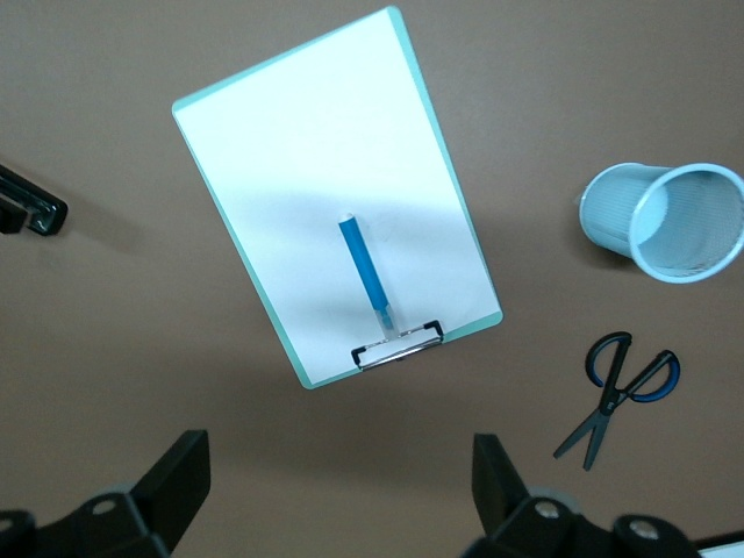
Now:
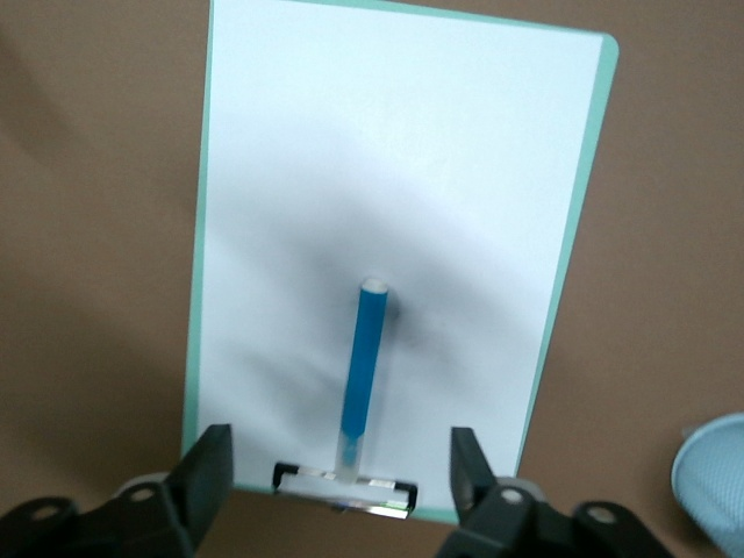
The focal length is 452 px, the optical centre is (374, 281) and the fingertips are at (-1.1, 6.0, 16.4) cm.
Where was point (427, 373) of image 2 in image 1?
[404, 251]
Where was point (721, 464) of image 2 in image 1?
[605, 207]
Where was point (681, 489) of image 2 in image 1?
[593, 235]
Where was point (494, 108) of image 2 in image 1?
[352, 87]
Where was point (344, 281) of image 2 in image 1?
[328, 225]
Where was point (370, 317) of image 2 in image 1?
[351, 235]
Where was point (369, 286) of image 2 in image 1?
[342, 219]
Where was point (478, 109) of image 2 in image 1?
[344, 94]
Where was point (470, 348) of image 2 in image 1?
[419, 223]
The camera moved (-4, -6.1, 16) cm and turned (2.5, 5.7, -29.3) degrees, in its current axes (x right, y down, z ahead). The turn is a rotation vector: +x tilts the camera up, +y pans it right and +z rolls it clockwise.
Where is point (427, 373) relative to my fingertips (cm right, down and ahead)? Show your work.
Match in image 1: (404, 251)
Lens distortion: small
Corrected for the turn = (404, 251) rotated by (-2.5, -5.7, 29.3) degrees = (367, 277)
Shift in y = 277 - 373 = -96 px
Pixels from centre = 277 - 281 = -4 px
Depth = (focal length * move down - pixels from centre * move ahead) / shift = (452 * (-6.1) - (-4) * 16) / (-96) = (-2757.2 - (-64)) / (-96) = -2693.2 / (-96) = 28.1 cm
Right of the camera = (x - centre x) * depth / focal length = (427 - 374) * 28.1 / 452 = 3.3 cm
Down from the camera = (y - centre y) * depth / focal length = (373 - 281) * 28.1 / 452 = 5.7 cm
From the fingertips = (right, down, depth) - fingertips = (3.3, 5.7, 28.1) - (-1.1, 6.0, 16.4) = (4.4, -0.3, 11.7) cm
Is that point where the fingertips would close? no
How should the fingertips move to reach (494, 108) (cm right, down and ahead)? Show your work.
Match in image 1: (352, 87)
Lens distortion: small
Corrected for the turn = (352, 87) rotated by (-2.5, -5.7, 29.3) degrees = (401, 112)
Shift in x = 401 - 494 = -93 px
Pixels from centre = 401 - 374 = 27 px
Depth = (focal length * move right - pixels from centre * move ahead) / shift = (452 * (-4) - 27 * 16) / (-93) = (-1808 - 432) / (-93) = -2240 / (-93) = 24.1 cm
Right of the camera = (x - centre x) * depth / focal length = (494 - 374) * 24.1 / 452 = 6.4 cm
Down from the camera = (y - centre y) * depth / focal length = (108 - 281) * 24.1 / 452 = -9.2 cm
From the fingertips = (right, down, depth) - fingertips = (6.4, -9.2, 24.1) - (-1.1, 6.0, 16.4) = (7.5, -15.2, 7.7) cm
Is that point where the fingertips would close? no
